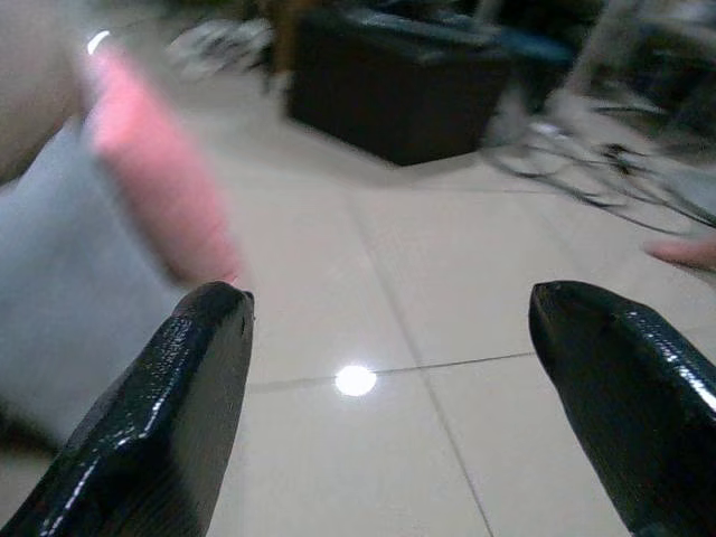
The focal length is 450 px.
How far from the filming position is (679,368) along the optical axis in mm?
64

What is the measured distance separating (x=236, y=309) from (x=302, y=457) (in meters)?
0.61

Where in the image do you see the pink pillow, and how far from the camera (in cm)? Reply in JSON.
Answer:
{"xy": [151, 180], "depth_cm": 56.7}

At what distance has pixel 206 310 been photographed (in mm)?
78

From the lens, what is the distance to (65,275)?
402 mm

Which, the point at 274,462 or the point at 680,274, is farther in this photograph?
the point at 680,274

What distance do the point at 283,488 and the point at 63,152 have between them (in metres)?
0.48

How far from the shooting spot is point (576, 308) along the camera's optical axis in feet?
0.28

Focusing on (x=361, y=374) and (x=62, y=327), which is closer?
(x=62, y=327)

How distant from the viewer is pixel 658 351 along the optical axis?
6.7 cm

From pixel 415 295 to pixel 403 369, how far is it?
0.552ft

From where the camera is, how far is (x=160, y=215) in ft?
1.97

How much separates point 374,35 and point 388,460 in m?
0.87

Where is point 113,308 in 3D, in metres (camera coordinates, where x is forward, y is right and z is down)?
(0.451, -0.247, 0.043)

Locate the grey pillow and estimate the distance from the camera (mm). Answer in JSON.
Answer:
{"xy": [56, 291], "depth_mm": 393}

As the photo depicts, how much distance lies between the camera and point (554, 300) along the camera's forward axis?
92mm

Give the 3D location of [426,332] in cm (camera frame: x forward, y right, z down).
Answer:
(83.4, 12.3, 12.5)

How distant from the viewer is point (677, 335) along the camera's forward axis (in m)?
0.07

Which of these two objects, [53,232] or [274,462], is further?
[274,462]
